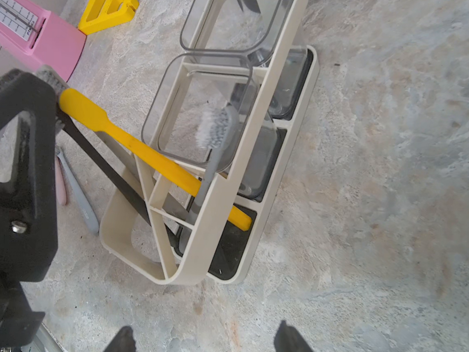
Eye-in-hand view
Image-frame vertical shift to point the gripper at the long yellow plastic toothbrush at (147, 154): Up
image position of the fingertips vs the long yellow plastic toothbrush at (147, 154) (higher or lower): Lower
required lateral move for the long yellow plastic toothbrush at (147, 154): Left
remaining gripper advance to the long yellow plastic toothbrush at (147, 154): 10 cm
